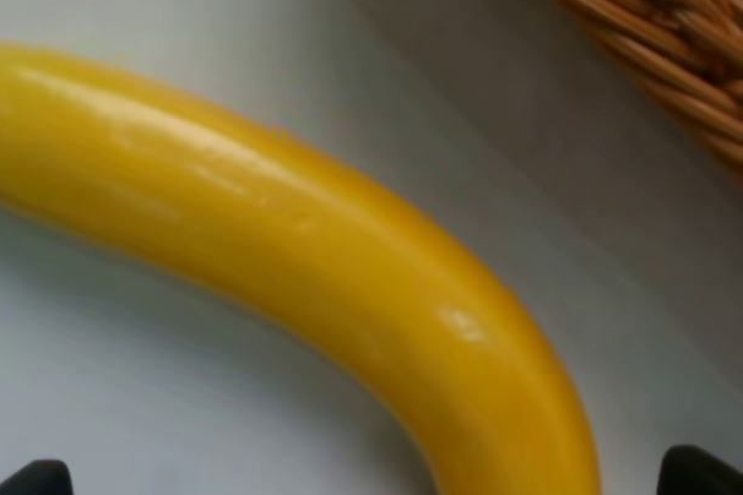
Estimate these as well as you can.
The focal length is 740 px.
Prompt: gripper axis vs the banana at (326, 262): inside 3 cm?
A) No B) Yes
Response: B

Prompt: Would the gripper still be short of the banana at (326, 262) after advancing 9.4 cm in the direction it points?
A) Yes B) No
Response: B

